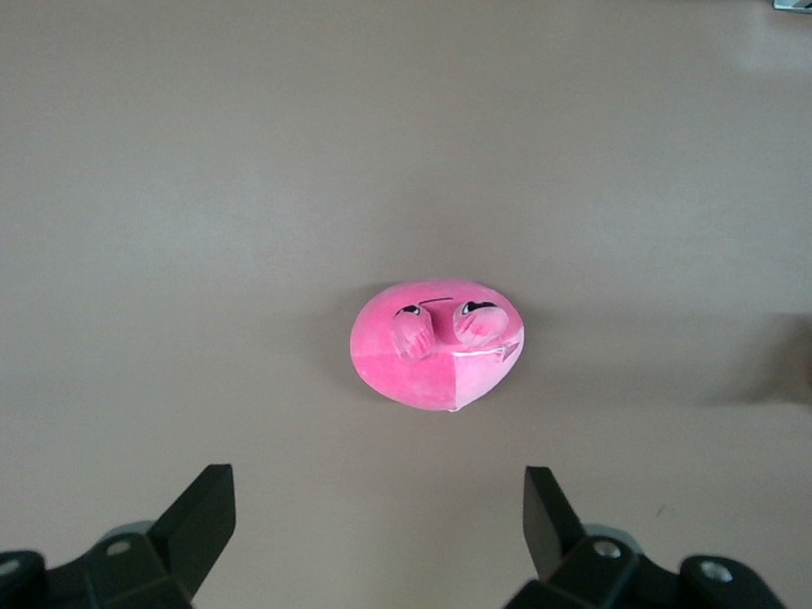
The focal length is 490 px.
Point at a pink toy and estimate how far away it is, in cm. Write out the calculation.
Pixel: (435, 343)
Edge pixels: (350, 345), (522, 345)
Size in pixels = 522 - 350 = 172 px
Physical size ≈ 18.0 cm
Depth = focal length × physical size / size in pixels = 490 × 18.0 / 172 = 51.3 cm
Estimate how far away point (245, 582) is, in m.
0.648
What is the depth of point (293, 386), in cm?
62.3
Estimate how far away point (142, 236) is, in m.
0.597
